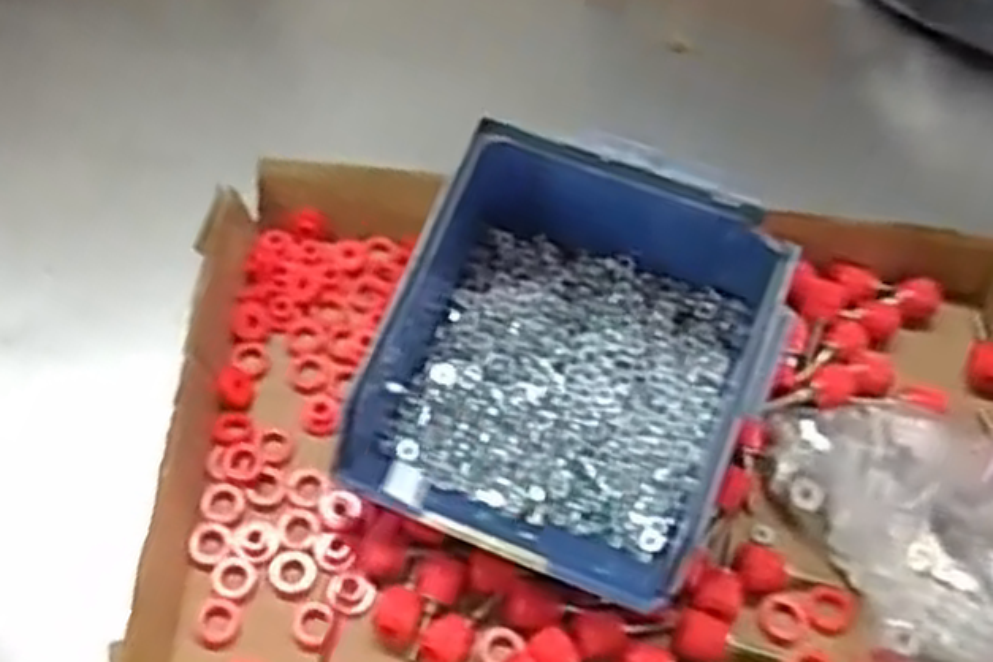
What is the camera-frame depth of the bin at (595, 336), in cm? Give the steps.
Edges: (656, 170), (493, 553)
Real span across the view ≈ 14.7 cm
Span in the image = √((656 - 493)² + (553 - 170)²) = 416 px
Focal length ≈ 1150 px
Depth = focal length · real span / span in the image = 1150 · 14.7 / 416 = 40.6 cm
